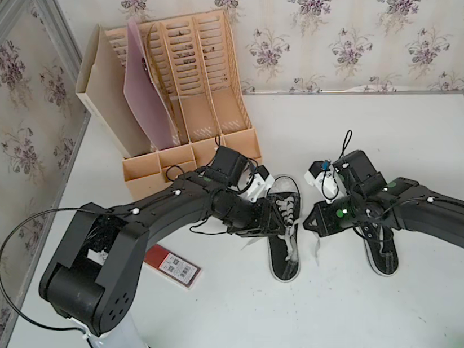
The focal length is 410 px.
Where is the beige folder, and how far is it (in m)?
(100, 85), 0.877 m
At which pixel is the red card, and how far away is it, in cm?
(163, 260), 88.9 cm
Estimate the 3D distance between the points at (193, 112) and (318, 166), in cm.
52.4
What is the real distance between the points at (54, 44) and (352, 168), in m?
0.843
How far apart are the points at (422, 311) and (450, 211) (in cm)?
38.1
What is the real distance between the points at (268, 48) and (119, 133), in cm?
47.3
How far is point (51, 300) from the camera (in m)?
0.477
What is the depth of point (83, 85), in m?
0.832
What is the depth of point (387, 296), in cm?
86.3
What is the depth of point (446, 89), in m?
1.275
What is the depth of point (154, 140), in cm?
96.8
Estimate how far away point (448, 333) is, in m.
0.818
